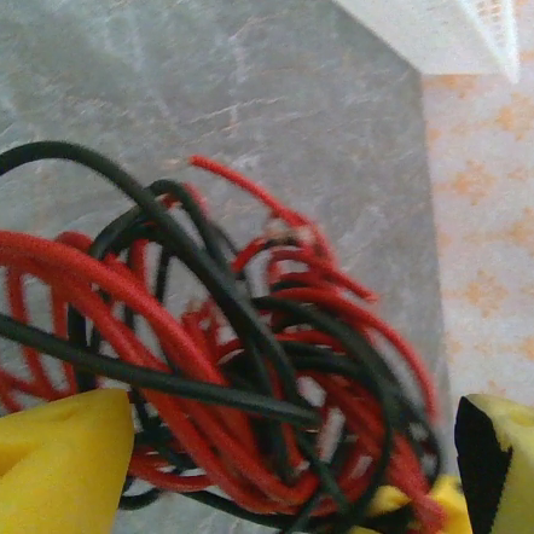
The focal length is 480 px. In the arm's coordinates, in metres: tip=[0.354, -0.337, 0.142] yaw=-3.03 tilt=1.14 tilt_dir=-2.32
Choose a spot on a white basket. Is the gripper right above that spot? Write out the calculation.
White basket: at (440, 7)
Where the gripper would land: (275, 419)
Gap right in the picture ≈ 0.244 m
Gap up in the picture ≈ 0.253 m
Picture right, in the arm's axes = (cos(yaw), sin(yaw)) = (cos(-3.03), sin(-3.03)) = (-0.994, -0.111)
Picture up, in the arm's axes = (-sin(yaw), cos(yaw)) = (0.111, -0.994)
Move = gap right × picture right + gap up × picture up = 0.244 × (-0.994, -0.111) + 0.253 × (0.111, -0.994) = (-0.214, -0.279) m
Goal = tip + move = (0.354, -0.337) + (-0.214, -0.279) = (0.140, -0.616) m
Distance to move = √((-0.214)² + (-0.279)²) = 0.352 m
Lined up (within 0.02 m)? 0.352 ≥ 0.02, so no
